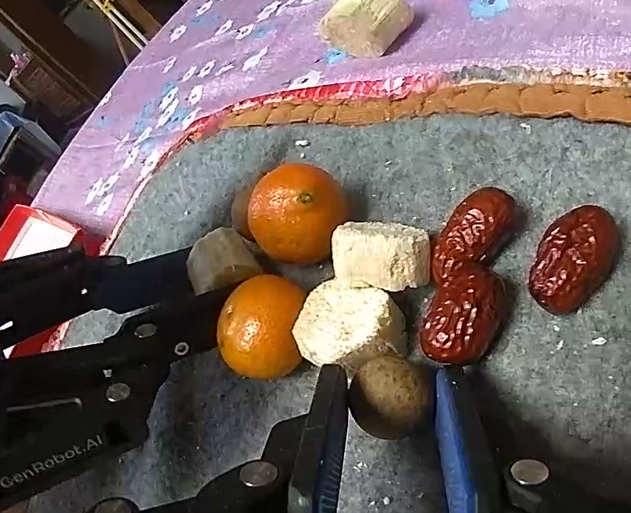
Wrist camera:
Prompt: camera to pixel column 123, row 114 distance pls
Answer in inches. Round it.
Response: around 19 inches

Prompt: Quick check: how far is pixel column 123, row 114 from pixel column 613, row 105? Answer in inches. Round it.
Response: around 18 inches

Prompt: Depth reading at pixel column 239, row 2? Answer in inches. Round it.
Response: around 18 inches

Prompt: Give me the depth of pixel column 613, row 105. Answer in inches. Round it.
Response: around 5 inches

Prompt: distance camera pixel column 615, row 379
Answer in inches. Round it.
Response: around 4 inches

